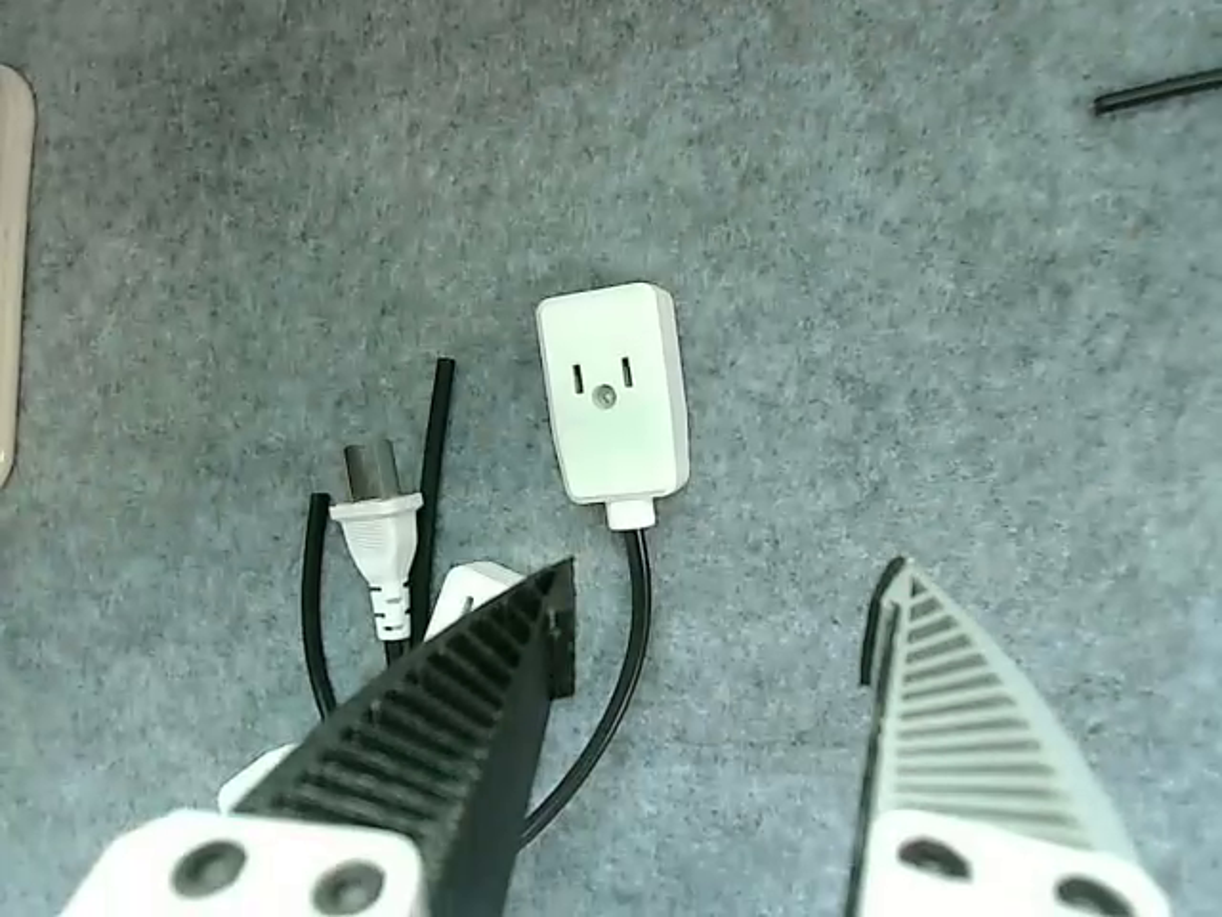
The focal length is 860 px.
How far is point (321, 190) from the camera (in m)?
0.234
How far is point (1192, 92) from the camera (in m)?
0.177
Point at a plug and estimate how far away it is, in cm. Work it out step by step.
Location: (608, 342)
Endpoints: (602, 289), (634, 528)
Size in pixels = √((634 - 602)² + (528 - 289)²) = 241 px
Physical size ≈ 5.5 cm
Depth = focal length · physical size / size in pixels = 860 · 5.5 / 241 = 19.6 cm
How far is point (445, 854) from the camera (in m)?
0.080
